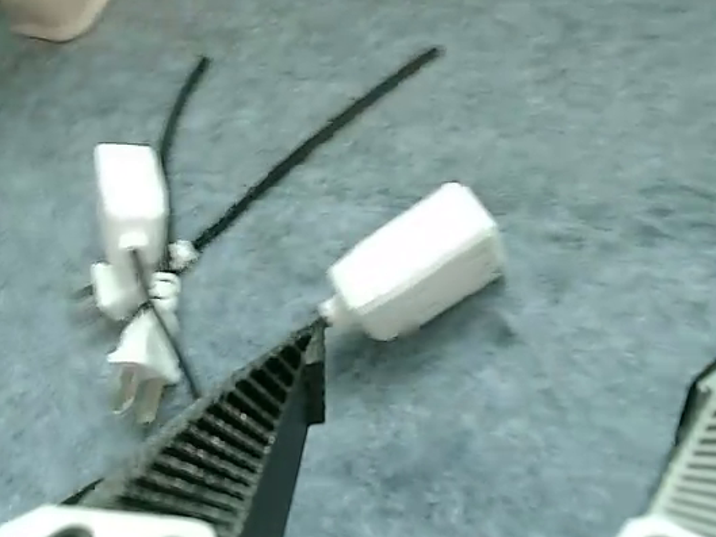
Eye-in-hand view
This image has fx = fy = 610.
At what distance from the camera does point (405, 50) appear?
Around 246mm.
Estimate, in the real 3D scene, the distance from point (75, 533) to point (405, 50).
It comes to 216mm.
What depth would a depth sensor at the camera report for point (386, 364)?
Roughly 187mm.
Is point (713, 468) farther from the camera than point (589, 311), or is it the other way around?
Point (589, 311) sits farther back.
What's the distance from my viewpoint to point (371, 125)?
I'd estimate 233mm.
